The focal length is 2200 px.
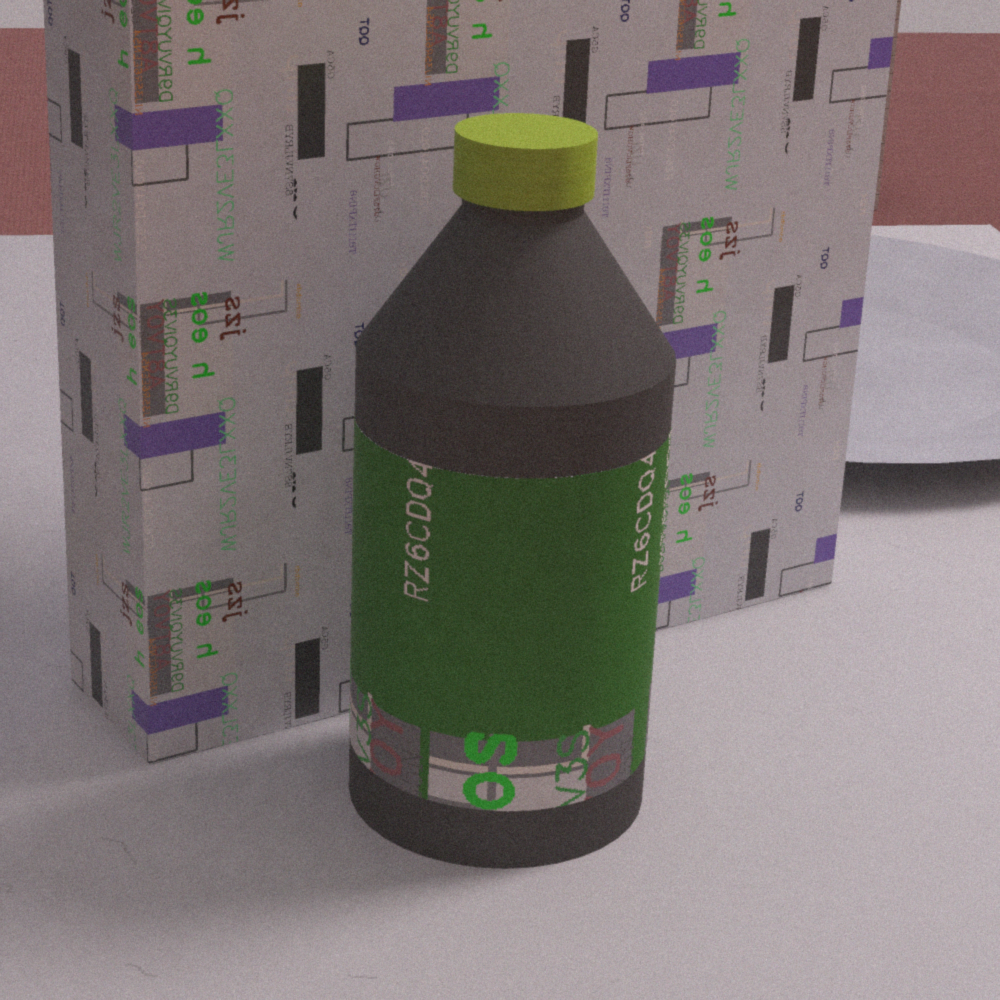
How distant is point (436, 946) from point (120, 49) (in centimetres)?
19.9

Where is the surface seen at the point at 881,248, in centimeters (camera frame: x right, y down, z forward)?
(15.4, -10.2, 88.8)

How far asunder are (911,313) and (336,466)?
387 millimetres

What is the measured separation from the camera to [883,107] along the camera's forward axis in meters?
0.57

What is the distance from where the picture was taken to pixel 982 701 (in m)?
0.57

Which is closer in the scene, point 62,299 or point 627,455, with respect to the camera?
point 627,455

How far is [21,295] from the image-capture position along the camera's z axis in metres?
0.84

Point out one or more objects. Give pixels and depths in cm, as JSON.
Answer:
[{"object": "bottle", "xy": [508, 519], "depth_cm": 45.5}]

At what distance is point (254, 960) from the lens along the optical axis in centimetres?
45.4

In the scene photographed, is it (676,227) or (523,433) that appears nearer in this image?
(523,433)

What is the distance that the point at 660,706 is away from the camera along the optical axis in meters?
0.56

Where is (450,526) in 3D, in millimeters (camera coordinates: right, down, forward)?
(-10, 6, 458)

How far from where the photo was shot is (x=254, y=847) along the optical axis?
1.618ft

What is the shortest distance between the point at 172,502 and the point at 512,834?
0.11 m

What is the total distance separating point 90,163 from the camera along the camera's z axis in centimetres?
48.5

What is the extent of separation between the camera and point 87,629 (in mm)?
542

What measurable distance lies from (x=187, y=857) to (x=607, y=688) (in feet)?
0.33

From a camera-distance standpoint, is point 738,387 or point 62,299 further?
point 738,387
